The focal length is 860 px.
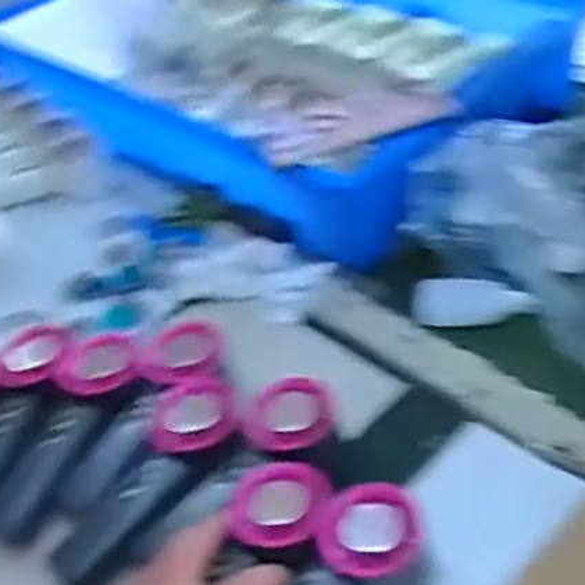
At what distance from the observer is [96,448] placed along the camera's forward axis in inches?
23.60

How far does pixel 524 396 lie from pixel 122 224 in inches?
17.24

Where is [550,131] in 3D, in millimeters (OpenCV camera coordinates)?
(222, -138, 733)

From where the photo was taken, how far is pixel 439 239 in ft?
2.390

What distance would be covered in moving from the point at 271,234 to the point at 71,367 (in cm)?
22.5

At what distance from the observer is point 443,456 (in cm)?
58.1

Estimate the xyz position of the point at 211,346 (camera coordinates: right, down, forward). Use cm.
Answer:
(-5.8, 3.9, 62.9)

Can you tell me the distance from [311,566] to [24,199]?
50.9cm

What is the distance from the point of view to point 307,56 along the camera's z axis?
96.1 centimetres

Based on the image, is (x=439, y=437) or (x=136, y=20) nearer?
(x=439, y=437)

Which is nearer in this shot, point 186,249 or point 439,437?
point 439,437

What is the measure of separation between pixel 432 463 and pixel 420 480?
1.6 centimetres

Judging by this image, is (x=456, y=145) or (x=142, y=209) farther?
(x=142, y=209)

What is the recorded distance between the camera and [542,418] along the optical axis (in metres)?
0.590

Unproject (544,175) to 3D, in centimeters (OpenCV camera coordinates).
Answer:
(20.8, -9.6, 70.6)

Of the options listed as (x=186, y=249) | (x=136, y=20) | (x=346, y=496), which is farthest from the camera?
(x=136, y=20)

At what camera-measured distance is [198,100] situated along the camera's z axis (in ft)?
3.358

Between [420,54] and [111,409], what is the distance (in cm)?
59.3

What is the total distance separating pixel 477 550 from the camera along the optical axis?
52.3 cm

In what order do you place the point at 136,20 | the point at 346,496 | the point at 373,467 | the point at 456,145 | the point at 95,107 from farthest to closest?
the point at 136,20
the point at 95,107
the point at 456,145
the point at 373,467
the point at 346,496

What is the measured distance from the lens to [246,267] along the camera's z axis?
2.523 feet

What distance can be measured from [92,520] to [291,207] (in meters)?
0.329

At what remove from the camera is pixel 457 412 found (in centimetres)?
61.1
